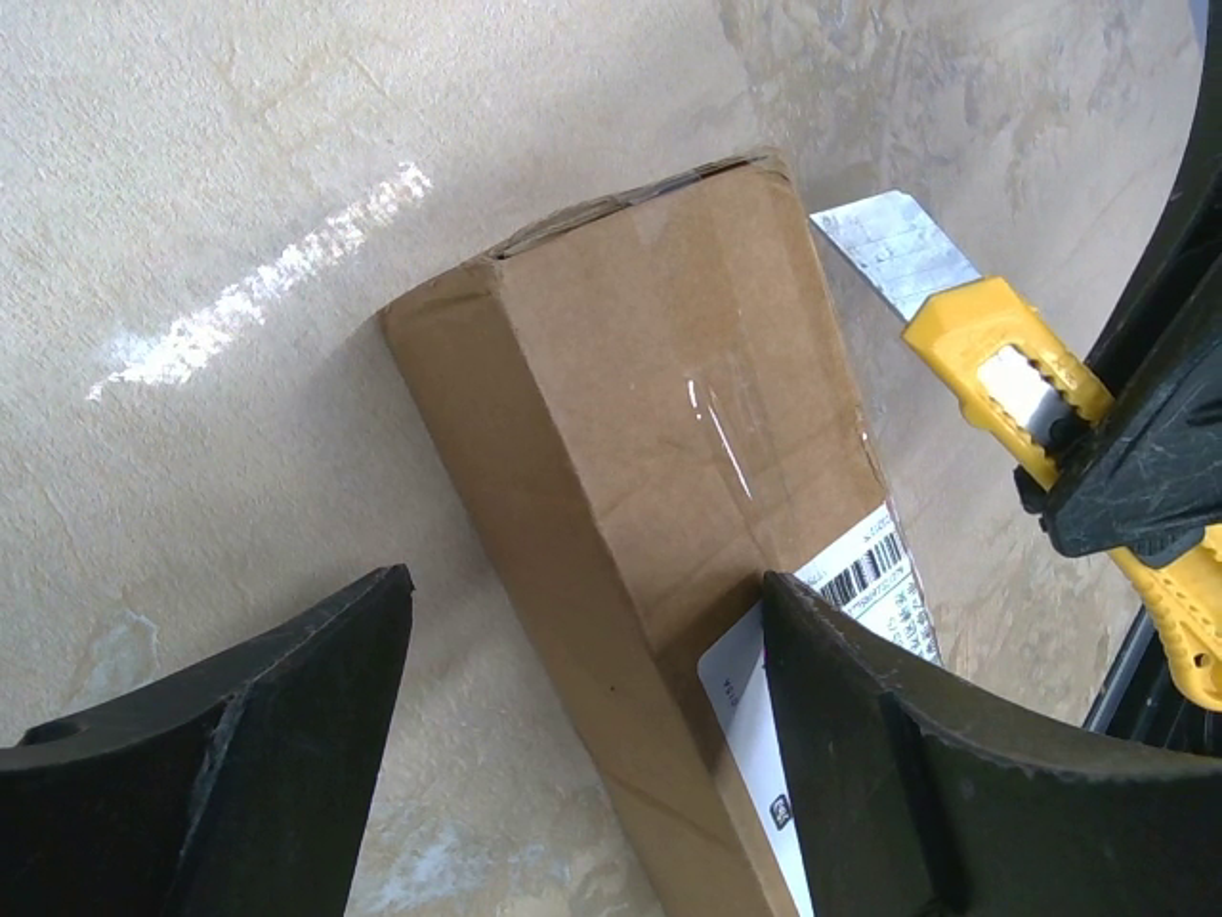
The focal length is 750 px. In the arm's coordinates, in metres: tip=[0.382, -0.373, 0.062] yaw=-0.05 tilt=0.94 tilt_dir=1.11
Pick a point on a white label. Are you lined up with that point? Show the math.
White label: pixel (863, 574)
Spot straight below the gripper: (582, 587)
Error right in the image ~ 0.063 m
Error up in the image ~ 0.000 m
Image right, in the arm's axes = (cos(yaw), sin(yaw)) = (cos(-0.05), sin(-0.05)) = (0.999, -0.050)
Image up, in the arm's axes = (-sin(yaw), cos(yaw)) = (0.050, 0.999)
Move = error right * image right + error up * image up = 0.063 * (0.999, -0.050) + 0.000 * (0.050, 0.999) = (0.063, -0.003) m
Target = tip + move = (0.382, -0.373) + (0.063, -0.003) = (0.445, -0.376) m
Length of the move = sqrt(0.063**2 + (-0.003)**2) = 0.063 m
Lined up (within 0.02 m)? 0.063 >= 0.02, so no
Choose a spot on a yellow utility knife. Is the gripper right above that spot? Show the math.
Yellow utility knife: pixel (1016, 381)
Spot straight below the gripper: (582, 587)
Error right in the image ~ 0.084 m
Error up in the image ~ 0.042 m
Image right, in the arm's axes = (cos(yaw), sin(yaw)) = (cos(-0.05), sin(-0.05)) = (0.999, -0.050)
Image up, in the arm's axes = (-sin(yaw), cos(yaw)) = (0.050, 0.999)
Move = error right * image right + error up * image up = 0.084 * (0.999, -0.050) + 0.042 * (0.050, 0.999) = (0.086, 0.038) m
Target = tip + move = (0.382, -0.373) + (0.086, 0.038) = (0.468, -0.335) m
Length of the move = sqrt(0.086**2 + 0.038**2) = 0.094 m
Lined up (within 0.02 m)? 0.094 >= 0.02, so no
